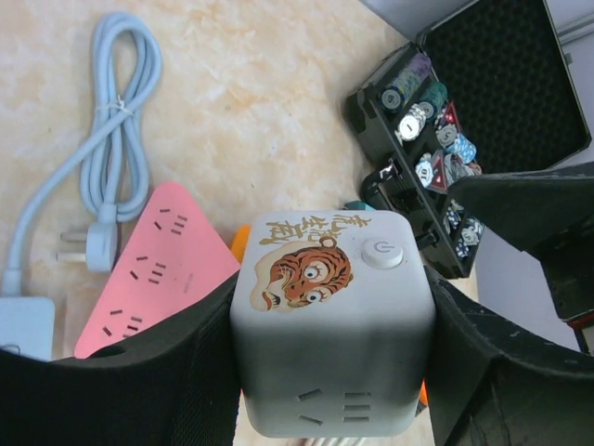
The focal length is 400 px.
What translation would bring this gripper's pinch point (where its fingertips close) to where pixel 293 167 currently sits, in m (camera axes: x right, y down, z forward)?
(-0.018, -0.084, 0.328)

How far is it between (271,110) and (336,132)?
4.29 inches

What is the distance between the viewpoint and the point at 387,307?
0.347 ft

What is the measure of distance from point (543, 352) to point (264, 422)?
0.090m

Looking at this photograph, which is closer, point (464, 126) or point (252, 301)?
point (252, 301)

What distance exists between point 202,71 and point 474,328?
39.5 centimetres

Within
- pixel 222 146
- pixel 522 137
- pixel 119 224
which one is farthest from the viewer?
pixel 522 137

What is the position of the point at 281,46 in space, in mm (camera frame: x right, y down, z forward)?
(-18, -216, 494)

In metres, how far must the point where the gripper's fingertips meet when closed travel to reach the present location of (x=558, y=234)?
0.128

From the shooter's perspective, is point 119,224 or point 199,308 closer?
point 199,308

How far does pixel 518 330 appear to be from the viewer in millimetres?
84

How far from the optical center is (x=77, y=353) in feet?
0.911

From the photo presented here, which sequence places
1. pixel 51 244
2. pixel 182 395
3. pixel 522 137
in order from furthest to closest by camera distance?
pixel 522 137, pixel 51 244, pixel 182 395

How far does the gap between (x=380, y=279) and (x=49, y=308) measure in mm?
247

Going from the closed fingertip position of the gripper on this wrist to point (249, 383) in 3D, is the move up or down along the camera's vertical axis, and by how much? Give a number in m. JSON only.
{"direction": "down", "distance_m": 0.027}

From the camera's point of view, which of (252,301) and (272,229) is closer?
(252,301)

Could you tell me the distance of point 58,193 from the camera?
0.313 metres

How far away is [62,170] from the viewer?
0.294 metres

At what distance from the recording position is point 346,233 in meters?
0.131

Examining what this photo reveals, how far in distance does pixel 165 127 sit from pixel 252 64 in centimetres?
14.1

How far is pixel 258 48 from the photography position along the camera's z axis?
46.9cm

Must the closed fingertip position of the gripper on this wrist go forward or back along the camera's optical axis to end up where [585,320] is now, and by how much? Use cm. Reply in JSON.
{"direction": "forward", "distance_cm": 3.0}

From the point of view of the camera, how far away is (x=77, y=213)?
319 millimetres

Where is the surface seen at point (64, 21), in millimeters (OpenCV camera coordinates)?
(-183, -159, 335)

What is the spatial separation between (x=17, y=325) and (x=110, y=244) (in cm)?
7.2

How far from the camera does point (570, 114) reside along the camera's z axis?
659 mm

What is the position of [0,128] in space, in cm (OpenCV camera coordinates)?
(-20.4, -6.5, 29.7)
